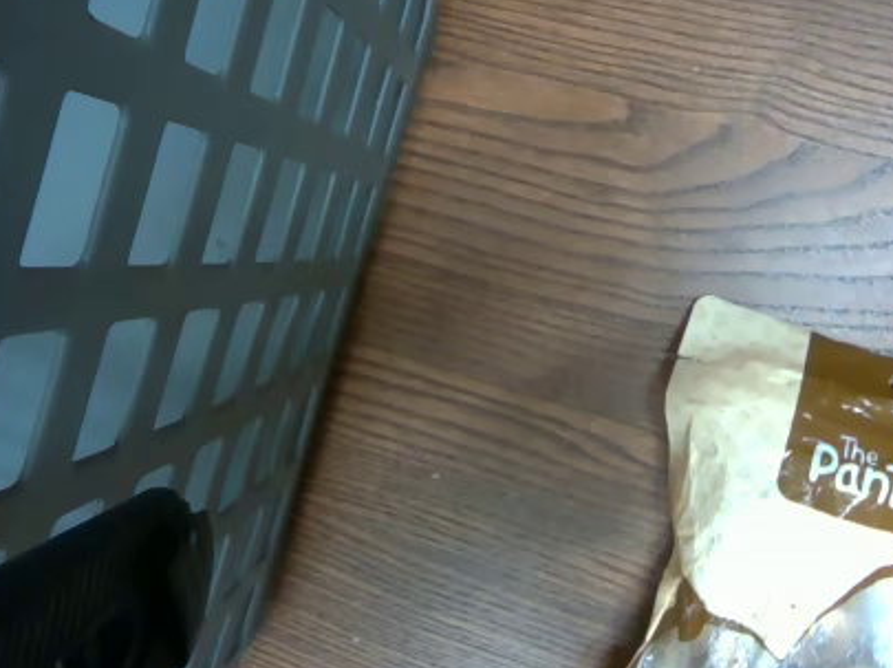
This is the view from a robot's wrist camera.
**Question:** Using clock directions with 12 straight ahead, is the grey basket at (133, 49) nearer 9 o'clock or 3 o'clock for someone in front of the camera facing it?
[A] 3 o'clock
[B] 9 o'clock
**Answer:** [A] 3 o'clock

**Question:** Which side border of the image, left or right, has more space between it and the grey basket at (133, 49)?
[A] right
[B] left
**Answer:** [A] right

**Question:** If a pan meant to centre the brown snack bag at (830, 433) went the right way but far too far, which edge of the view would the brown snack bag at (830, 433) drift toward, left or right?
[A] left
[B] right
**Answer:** [A] left

